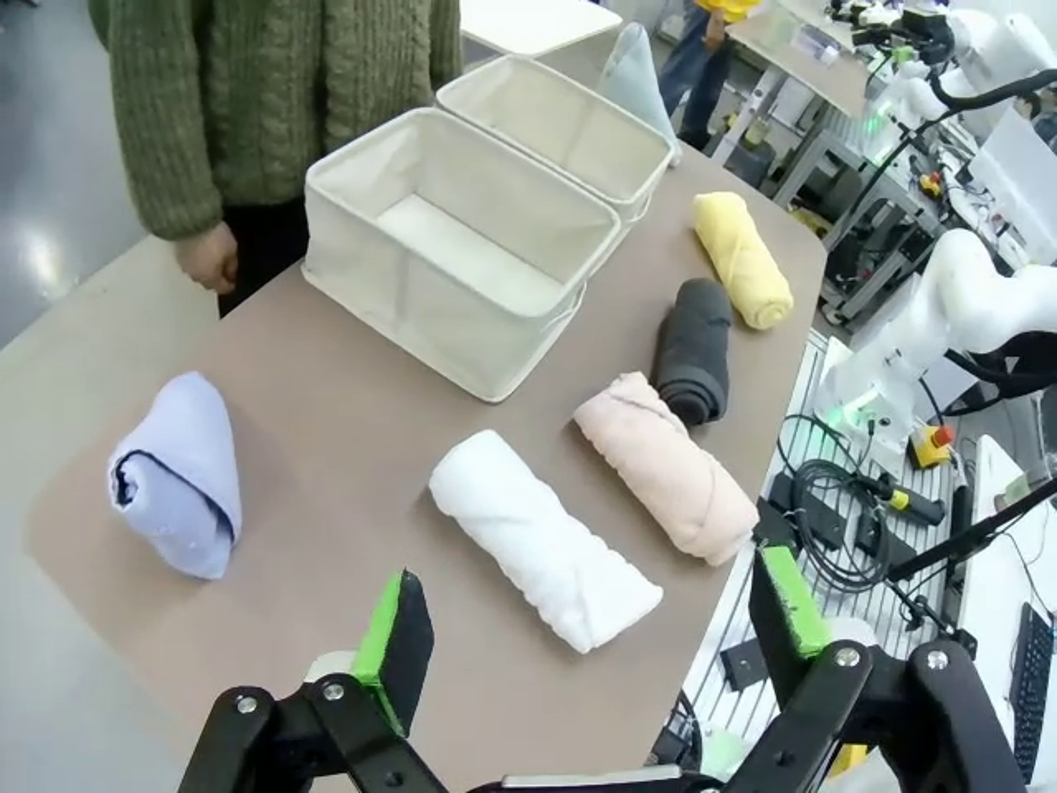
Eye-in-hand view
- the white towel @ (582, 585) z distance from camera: 0.468 m
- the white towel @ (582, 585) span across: 0.072 m
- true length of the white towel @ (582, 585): 0.207 m
